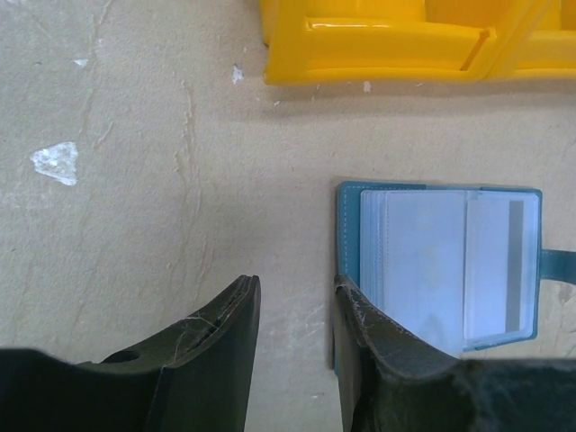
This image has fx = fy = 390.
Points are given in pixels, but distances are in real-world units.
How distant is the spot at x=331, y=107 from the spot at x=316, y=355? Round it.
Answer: 13 centimeters
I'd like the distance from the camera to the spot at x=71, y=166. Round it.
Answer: 16 centimeters
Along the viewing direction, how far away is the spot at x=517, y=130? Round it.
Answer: 25 centimeters
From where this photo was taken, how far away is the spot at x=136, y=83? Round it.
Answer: 17 centimeters
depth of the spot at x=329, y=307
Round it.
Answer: 20 centimeters
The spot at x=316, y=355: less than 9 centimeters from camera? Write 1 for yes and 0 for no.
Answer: 0
